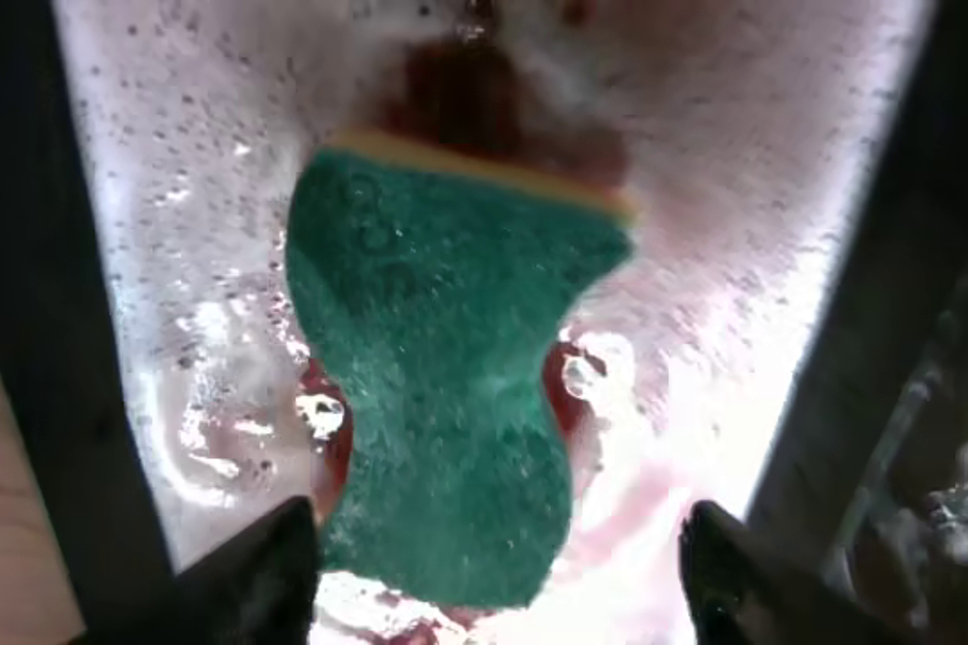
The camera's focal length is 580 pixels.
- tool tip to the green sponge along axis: 38 mm
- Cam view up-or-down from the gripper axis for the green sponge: up
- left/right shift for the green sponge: 9 mm left
